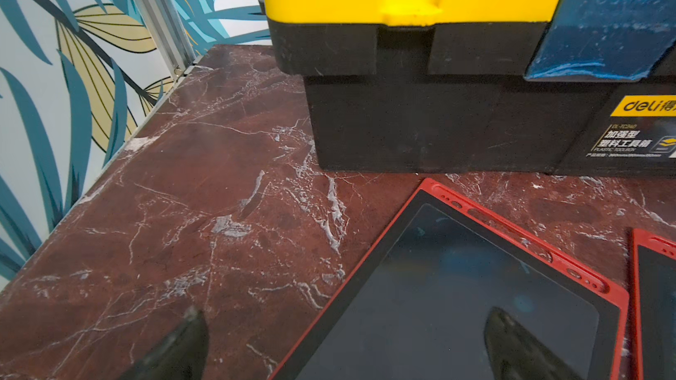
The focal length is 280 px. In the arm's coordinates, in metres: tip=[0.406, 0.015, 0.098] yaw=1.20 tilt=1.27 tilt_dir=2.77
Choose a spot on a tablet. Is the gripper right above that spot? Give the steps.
Tablet: pixel (391, 350)
Where the gripper would land: (344, 374)
Error right in the picture ≈ 0.026 m
Error up in the picture ≈ 0.010 m
Picture right, in the arm's axes = (cos(yaw), sin(yaw)) = (cos(1.20), sin(1.20)) = (0.362, 0.932)
Picture up, in the arm's axes = (-sin(yaw), cos(yaw)) = (-0.932, 0.362)
Move = error right × picture right + error up × picture up = 0.026 × (0.362, 0.932) + 0.010 × (-0.932, 0.362) = (0.000, 0.028) m
New position = tip + move = (0.406, 0.015) + (0.000, 0.028) = (0.406, 0.043) m
Length of the move = √(0.000² + 0.028²) = 0.028 m
Lined up (within 0.02 m)? 0.028 ≥ 0.02, so no
